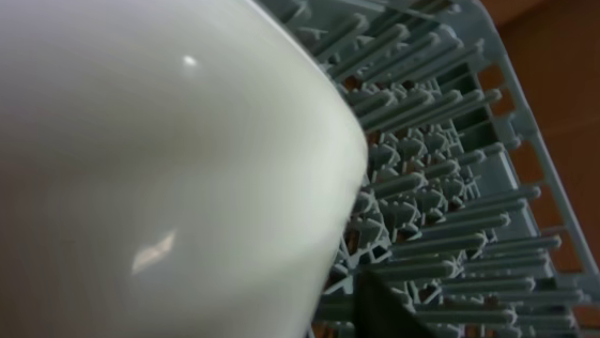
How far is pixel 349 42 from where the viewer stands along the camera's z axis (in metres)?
0.303

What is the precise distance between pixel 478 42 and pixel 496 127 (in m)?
0.102

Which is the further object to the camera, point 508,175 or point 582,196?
point 582,196

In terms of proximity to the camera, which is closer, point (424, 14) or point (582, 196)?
point (424, 14)

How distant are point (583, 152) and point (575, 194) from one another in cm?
6.3

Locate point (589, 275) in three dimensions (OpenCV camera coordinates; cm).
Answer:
(30.4, 11.2, 35.6)

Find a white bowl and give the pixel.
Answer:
(131, 162)

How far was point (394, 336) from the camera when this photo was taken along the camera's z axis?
0.062 metres

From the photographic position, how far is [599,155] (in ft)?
1.592

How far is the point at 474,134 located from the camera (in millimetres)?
411

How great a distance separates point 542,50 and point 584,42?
0.052 m

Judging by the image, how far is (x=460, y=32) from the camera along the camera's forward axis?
1.305ft

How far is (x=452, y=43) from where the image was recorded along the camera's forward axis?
400 millimetres

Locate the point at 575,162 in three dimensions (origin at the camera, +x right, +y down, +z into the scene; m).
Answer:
(0.414, -0.010, 0.505)

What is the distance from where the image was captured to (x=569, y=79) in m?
0.506

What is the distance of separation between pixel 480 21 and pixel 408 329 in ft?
1.405

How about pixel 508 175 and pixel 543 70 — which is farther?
pixel 543 70

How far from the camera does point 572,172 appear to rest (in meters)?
0.507
